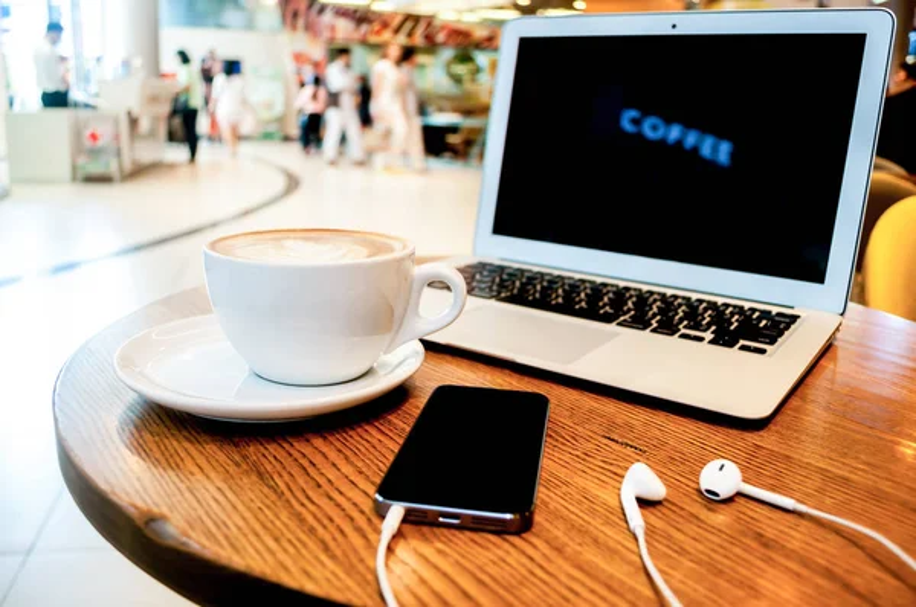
[request] What does the smartphone measure across? (Unit: centimetres) Reply in plain English.
[reply] The smartphone: about 6.9 cm.
[request] Please give distance of the white coffee cup at (319,299) from the laptop keyboard at (629,305). (Unit: centimetres) Reply in plain English.
[reply] About 27.0 cm apart.
[request] Which of the laptop keyboard and the smartphone is at the greater distance from the camera? Reply in plain English.
[reply] The laptop keyboard is more distant.
[request] would the laptop at (674,197) be more than 20 cm across
[reply] Yes
[request] how far is it the laptop at (674,197) to the white saucer at (228,378)
(Unit: centimetres) Reply in plain English.
[reply] Straight line: 38.8 cm.
[request] Okay, and how long is the white coffee cup? (Unit: centimetres) Reply in plain English.
[reply] It measures roughly 12.1 cm.
